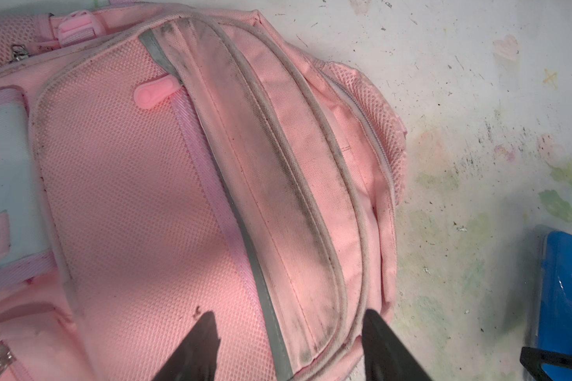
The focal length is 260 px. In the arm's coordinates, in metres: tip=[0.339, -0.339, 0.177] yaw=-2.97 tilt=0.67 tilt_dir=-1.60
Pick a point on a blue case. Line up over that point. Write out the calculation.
Blue case: at (567, 257)
Going straight down, the gripper lands at: (268, 285)
Error right in the picture ≈ 0.328 m
Error up in the picture ≈ 0.000 m
Picture right, in the arm's axes = (cos(yaw), sin(yaw)) = (cos(-2.97), sin(-2.97)) = (-0.985, -0.171)
Picture up, in the arm's axes = (-sin(yaw), cos(yaw)) = (0.171, -0.985)
Move = error right × picture right + error up × picture up = 0.328 × (-0.985, -0.171) + 0.000 × (0.171, -0.985) = (-0.323, -0.056) m
Target = tip + move = (0.339, -0.339) + (-0.323, -0.056) = (0.016, -0.395) m
Length of the move = √((-0.323)² + (-0.056)²) = 0.328 m
Lined up to begin with (within 0.02 m)? 0.328 ≥ 0.02, so no
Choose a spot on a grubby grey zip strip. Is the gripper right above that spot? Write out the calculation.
Grubby grey zip strip: at (283, 368)
Going straight down, the gripper lands at: (268, 285)
Error right in the picture ≈ 0.009 m
Error up in the picture ≈ -0.042 m
Picture right, in the arm's axes = (cos(yaw), sin(yaw)) = (cos(-2.97), sin(-2.97)) = (-0.985, -0.171)
Picture up, in the arm's axes = (-sin(yaw), cos(yaw)) = (0.171, -0.985)
Move = error right × picture right + error up × picture up = 0.009 × (-0.985, -0.171) + (-0.042) × (0.171, -0.985) = (-0.016, 0.040) m
Target = tip + move = (0.339, -0.339) + (-0.016, 0.040) = (0.323, -0.299) m
Length of the move = √((-0.016)² + 0.040²) = 0.043 m
Lined up (within 0.02 m)? 0.043 ≥ 0.02, so no
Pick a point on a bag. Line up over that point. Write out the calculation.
Bag: at (163, 170)
Going straight down, the gripper lands at: (268, 285)
Error right in the picture ≈ -0.066 m
Error up in the picture ≈ 0.065 m
Picture right, in the arm's axes = (cos(yaw), sin(yaw)) = (cos(-2.97), sin(-2.97)) = (-0.985, -0.171)
Picture up, in the arm's axes = (-sin(yaw), cos(yaw)) = (0.171, -0.985)
Move = error right × picture right + error up × picture up = -0.066 × (-0.985, -0.171) + 0.065 × (0.171, -0.985) = (0.076, -0.053) m
Target = tip + move = (0.339, -0.339) + (0.076, -0.053) = (0.415, -0.392) m
Length of the move = √(0.076² + (-0.053)²) = 0.093 m
Lined up to begin with (within 0.02 m)? 0.093 ≥ 0.02, so no
